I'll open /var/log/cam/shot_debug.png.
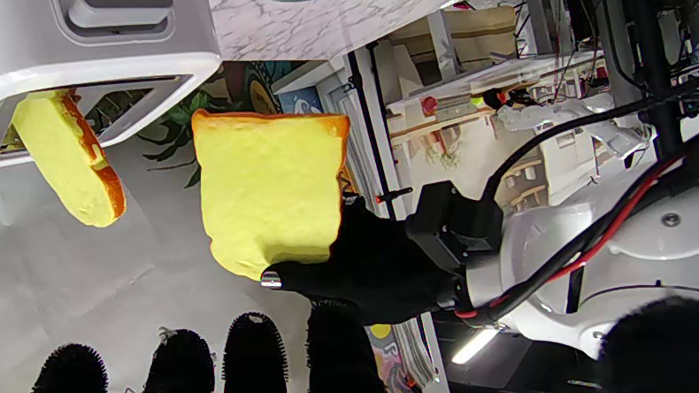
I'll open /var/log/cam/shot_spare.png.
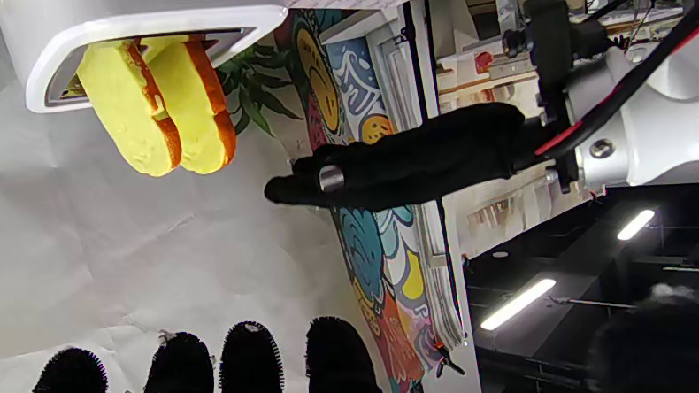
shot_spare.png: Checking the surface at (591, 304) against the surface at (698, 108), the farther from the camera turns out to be the surface at (591, 304).
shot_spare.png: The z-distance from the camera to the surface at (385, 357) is 49.6 inches.
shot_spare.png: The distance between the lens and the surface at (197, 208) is 38.0 inches.
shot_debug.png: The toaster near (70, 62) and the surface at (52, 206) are 30.9 inches apart.
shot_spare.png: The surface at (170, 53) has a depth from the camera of 11.0 inches.
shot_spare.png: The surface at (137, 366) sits 31.5 inches from the camera.
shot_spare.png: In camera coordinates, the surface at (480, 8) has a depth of 110.1 inches.
